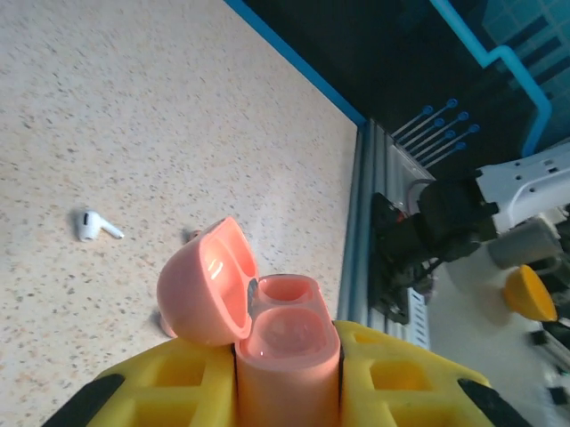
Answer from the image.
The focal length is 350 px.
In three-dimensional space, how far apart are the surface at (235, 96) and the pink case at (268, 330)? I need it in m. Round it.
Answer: ~0.40 m.
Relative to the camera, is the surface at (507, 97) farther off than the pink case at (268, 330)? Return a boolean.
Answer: True
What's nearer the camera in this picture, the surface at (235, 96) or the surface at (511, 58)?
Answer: The surface at (235, 96).
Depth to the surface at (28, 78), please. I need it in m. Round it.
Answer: ~0.27 m.
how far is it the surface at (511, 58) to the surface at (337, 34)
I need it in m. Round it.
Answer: ~0.29 m.
